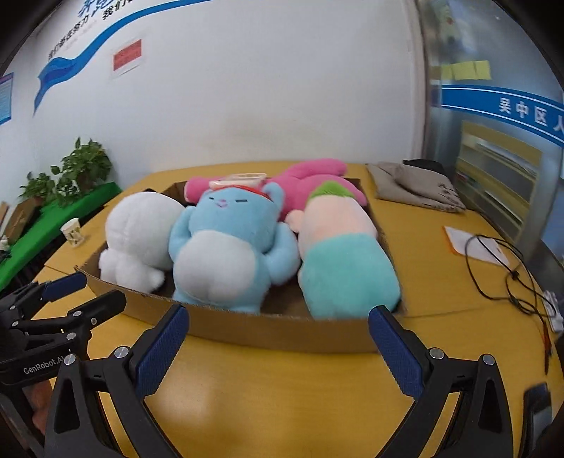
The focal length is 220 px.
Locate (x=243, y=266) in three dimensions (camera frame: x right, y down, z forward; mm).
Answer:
(-39, 25, 227)

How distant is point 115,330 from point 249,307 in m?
0.228

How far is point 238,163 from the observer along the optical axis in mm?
903

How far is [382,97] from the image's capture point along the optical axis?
0.666 m

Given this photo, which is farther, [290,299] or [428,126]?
[428,126]

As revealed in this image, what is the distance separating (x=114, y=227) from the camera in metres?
0.245

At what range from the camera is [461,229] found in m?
0.410

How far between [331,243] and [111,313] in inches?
7.77

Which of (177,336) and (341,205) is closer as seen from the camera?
(177,336)

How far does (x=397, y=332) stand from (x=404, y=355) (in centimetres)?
1.3

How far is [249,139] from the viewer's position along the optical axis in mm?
854

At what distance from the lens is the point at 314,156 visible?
87.0 centimetres

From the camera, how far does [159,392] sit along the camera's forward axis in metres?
0.177

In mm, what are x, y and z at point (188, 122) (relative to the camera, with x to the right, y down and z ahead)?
(-419, -552, 817)

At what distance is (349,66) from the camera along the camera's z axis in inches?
24.00

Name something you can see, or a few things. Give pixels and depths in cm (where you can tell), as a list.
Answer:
- pink plush (310, 180): 36.7 cm
- blue plush (226, 254): 22.5 cm
- shallow cardboard box (282, 331): 19.5 cm
- paper cup (72, 231)
- paper sheet (462, 243): 35.7 cm
- white plush (138, 233): 25.6 cm

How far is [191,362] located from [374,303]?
0.214m

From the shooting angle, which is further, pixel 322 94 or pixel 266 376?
pixel 322 94
